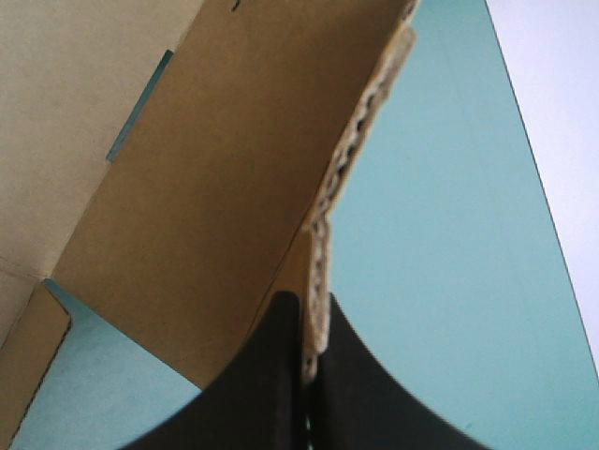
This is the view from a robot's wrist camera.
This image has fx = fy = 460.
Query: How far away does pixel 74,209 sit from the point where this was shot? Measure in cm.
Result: Pixel 74,209 lies at roughly 21.7 centimetres from the camera.
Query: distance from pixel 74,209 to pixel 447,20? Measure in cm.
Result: Pixel 74,209 and pixel 447,20 sit about 26.4 centimetres from each other.
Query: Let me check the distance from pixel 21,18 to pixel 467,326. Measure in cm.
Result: Pixel 467,326 lies at a distance from pixel 21,18 of about 32.3 centimetres.
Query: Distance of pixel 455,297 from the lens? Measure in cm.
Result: From the lens, pixel 455,297 is about 32.8 centimetres away.
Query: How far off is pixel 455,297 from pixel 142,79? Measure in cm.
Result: Between pixel 142,79 and pixel 455,297, the distance is 24.7 centimetres.
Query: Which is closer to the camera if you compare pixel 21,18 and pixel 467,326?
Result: Between pixel 21,18 and pixel 467,326, the lens is nearest to pixel 21,18.
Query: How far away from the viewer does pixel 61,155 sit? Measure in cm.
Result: The distance from the camera to pixel 61,155 comes out to 21.4 centimetres.
